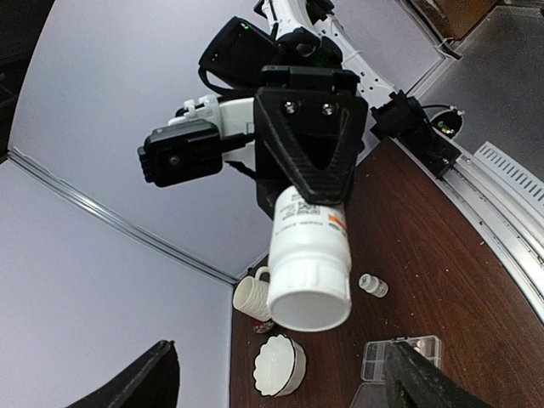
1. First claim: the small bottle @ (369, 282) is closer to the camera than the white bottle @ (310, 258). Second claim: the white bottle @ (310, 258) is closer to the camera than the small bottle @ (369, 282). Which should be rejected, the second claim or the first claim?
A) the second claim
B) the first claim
B
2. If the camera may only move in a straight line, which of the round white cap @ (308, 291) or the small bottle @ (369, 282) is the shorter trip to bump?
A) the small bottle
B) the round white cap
B
